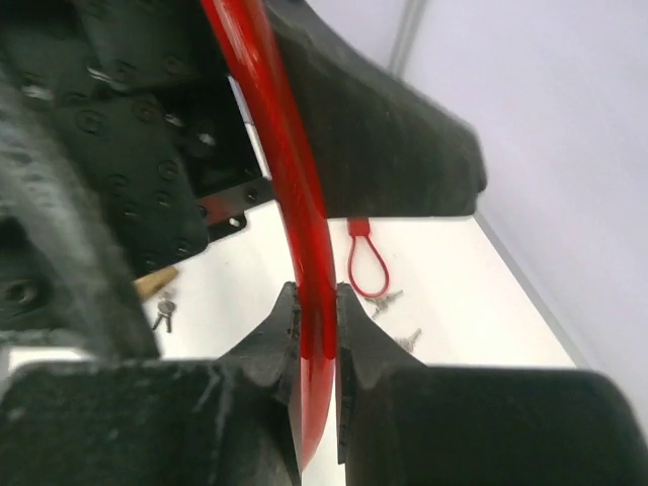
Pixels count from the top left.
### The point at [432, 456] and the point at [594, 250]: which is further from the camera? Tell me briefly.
I'd go with the point at [594, 250].

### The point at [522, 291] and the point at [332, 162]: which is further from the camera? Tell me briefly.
I'd go with the point at [522, 291].

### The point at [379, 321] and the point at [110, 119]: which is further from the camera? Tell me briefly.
I'd go with the point at [379, 321].

